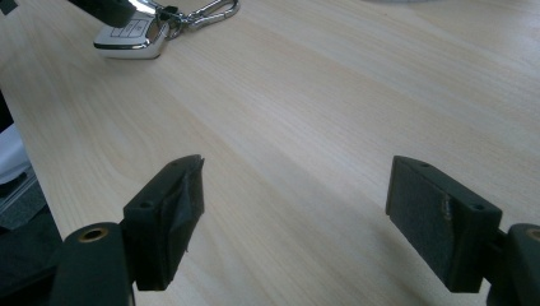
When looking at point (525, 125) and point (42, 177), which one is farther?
point (42, 177)

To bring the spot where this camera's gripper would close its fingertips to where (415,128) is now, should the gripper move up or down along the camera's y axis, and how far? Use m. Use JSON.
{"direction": "up", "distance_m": 0.019}

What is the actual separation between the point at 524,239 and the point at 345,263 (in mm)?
71

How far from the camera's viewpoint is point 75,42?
271 mm

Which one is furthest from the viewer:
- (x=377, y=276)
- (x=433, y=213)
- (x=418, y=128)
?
(x=418, y=128)

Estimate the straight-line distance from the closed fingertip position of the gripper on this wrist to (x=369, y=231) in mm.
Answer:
47

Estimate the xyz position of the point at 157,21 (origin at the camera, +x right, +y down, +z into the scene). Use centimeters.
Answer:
(-9.0, -10.5, 22.0)

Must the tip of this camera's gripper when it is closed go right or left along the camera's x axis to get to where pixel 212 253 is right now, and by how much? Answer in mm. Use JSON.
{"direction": "left", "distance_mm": 38}

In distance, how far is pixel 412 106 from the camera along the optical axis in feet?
0.467

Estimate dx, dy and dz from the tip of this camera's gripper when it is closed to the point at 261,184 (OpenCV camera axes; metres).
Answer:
(-0.013, 0.010, 0.035)

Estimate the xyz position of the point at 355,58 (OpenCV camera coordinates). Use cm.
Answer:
(5.2, -5.7, 16.6)

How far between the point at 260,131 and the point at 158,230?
0.341 feet

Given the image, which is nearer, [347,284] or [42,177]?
[347,284]

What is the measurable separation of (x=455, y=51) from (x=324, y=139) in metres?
0.086

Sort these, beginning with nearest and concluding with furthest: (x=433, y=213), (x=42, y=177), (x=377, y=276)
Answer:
(x=433, y=213)
(x=377, y=276)
(x=42, y=177)

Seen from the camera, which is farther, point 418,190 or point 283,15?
point 283,15

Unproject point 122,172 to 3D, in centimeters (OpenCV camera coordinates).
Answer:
(-9.5, 1.3, 17.9)

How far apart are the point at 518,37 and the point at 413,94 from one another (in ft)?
0.198

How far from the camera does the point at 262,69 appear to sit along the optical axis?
18.3 cm

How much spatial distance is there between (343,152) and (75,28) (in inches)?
11.97

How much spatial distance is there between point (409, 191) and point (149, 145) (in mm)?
157

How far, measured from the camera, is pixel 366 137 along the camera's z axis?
0.467ft

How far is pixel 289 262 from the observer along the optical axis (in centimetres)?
12.7

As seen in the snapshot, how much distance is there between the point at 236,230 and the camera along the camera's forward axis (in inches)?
5.52

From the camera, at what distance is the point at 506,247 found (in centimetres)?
6.0

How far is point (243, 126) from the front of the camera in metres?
0.167

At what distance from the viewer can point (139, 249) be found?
6.6 centimetres
